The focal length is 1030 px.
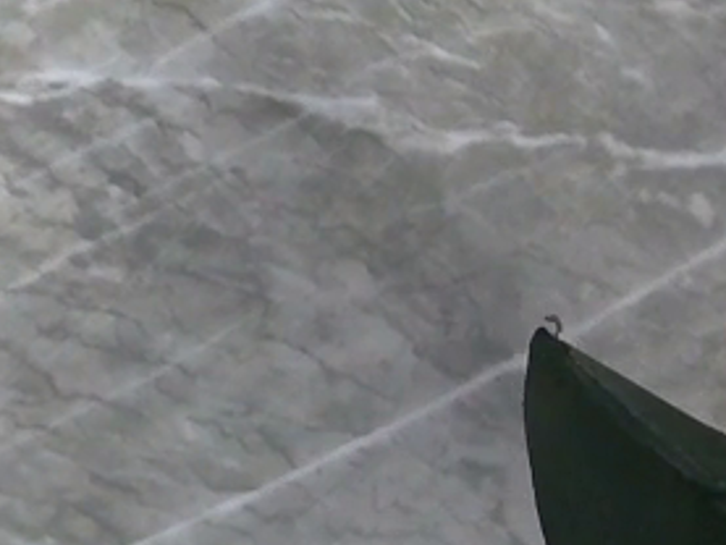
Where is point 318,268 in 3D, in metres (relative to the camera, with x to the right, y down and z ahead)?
(-0.011, -0.001, 0.237)

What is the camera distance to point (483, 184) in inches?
9.46

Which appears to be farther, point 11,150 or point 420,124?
point 420,124

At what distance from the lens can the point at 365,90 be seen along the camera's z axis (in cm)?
22.6

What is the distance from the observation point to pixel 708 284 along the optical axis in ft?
0.870

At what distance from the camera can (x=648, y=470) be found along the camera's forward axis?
0.105m

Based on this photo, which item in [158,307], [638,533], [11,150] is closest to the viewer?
[638,533]

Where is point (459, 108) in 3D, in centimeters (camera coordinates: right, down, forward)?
(2.1, -3.7, 23.2)

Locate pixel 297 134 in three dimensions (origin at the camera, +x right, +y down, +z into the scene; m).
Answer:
(-0.015, -0.030, 0.225)

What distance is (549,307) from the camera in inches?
10.07

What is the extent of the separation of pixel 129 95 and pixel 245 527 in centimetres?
11.1

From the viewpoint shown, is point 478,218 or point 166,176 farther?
point 478,218

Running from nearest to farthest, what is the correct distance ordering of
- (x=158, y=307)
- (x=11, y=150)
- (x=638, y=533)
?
(x=638, y=533)
(x=11, y=150)
(x=158, y=307)

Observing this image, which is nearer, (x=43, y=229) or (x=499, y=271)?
(x=43, y=229)

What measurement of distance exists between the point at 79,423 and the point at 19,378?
18 millimetres

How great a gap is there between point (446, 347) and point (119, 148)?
9.2 centimetres

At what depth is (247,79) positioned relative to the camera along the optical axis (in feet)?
0.715

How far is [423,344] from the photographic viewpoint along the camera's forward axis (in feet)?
0.821

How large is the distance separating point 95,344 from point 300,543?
7.5 centimetres

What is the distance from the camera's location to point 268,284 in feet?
0.771

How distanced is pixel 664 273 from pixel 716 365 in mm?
32

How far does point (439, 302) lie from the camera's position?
24.8 centimetres
